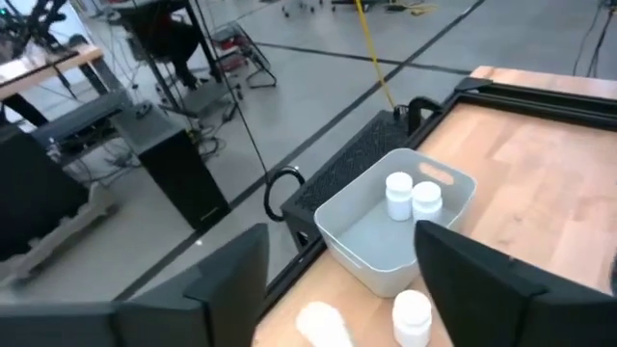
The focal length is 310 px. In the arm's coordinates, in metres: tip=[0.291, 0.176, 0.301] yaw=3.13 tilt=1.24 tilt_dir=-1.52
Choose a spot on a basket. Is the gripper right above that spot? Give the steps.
Basket: at (369, 240)
Where the gripper would land: below the picture
Error right in the picture ≈ 0.025 m
Error up in the picture ≈ 0.231 m
Picture right, in the arm's axes = (cos(yaw), sin(yaw)) = (cos(3.13), sin(3.13)) = (-1.000, 0.012)
Picture up, in the arm's axes = (-sin(yaw), cos(yaw)) = (-0.012, -1.000)
Move = error right × picture right + error up × picture up = 0.025 × (-1.000, 0.012) + 0.231 × (-0.012, -1.000) = (-0.028, -0.231) m
New position = tip + move = (0.291, 0.176) + (-0.028, -0.231) = (0.263, -0.055) m
Length of the move = √((-0.028)² + (-0.231)²) = 0.233 m
Lined up (within 0.02 m)? 0.233 ≥ 0.02, so no
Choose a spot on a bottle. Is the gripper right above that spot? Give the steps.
Bottle: at (412, 316)
Where the gripper would land: below the picture
Error right in the picture ≈ 0.050 m
Error up in the picture ≈ 0.080 m
Picture right, in the arm's axes = (cos(yaw), sin(yaw)) = (cos(3.13), sin(3.13)) = (-1.000, 0.012)
Picture up, in the arm's axes = (-sin(yaw), cos(yaw)) = (-0.012, -1.000)
Move = error right × picture right + error up × picture up = 0.050 × (-1.000, 0.012) + 0.080 × (-0.012, -1.000) = (-0.051, -0.079) m
New position = tip + move = (0.291, 0.176) + (-0.051, -0.079) = (0.240, 0.097) m
Length of the move = √((-0.051)² + (-0.079)²) = 0.094 m
Lined up (within 0.02 m)? 0.094 ≥ 0.02, so no
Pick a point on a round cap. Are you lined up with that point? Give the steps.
Round cap: at (399, 181)
Where the gripper would land: below the picture
Error right in the picture ≈ 0.078 m
Error up in the picture ≈ 0.269 m
Picture right, in the arm's axes = (cos(yaw), sin(yaw)) = (cos(3.13), sin(3.13)) = (-1.000, 0.012)
Picture up, in the arm's axes = (-sin(yaw), cos(yaw)) = (-0.012, -1.000)
Move = error right × picture right + error up × picture up = 0.078 × (-1.000, 0.012) + 0.269 × (-0.012, -1.000) = (-0.081, -0.268) m
New position = tip + move = (0.291, 0.176) + (-0.081, -0.268) = (0.210, -0.092) m
Length of the move = √((-0.081)² + (-0.268)²) = 0.280 m
Lined up (within 0.02 m)? 0.280 ≥ 0.02, so no
